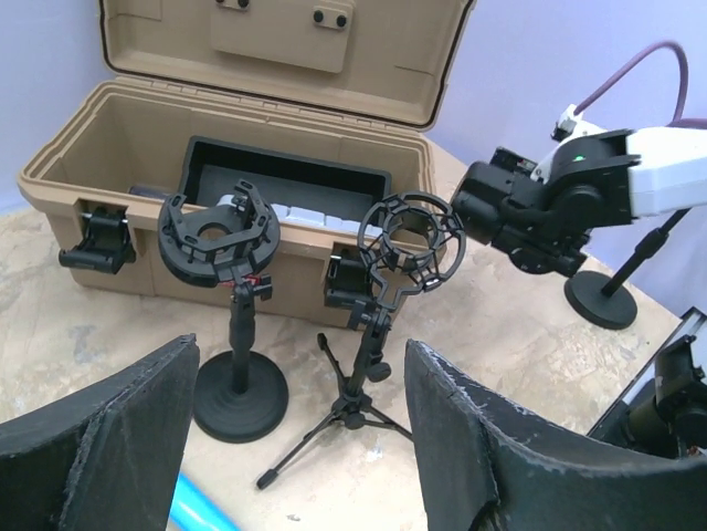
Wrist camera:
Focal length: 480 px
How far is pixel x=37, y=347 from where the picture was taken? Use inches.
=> 20.3in.
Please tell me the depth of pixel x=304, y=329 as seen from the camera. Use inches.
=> Roughly 24.0in.
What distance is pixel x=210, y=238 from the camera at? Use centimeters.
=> 46.8cm from the camera.
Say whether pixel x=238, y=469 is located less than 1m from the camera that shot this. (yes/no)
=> Yes
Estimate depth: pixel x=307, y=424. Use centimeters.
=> Looks like 52.4cm.
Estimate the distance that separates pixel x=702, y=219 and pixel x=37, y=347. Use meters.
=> Estimated: 0.923m.
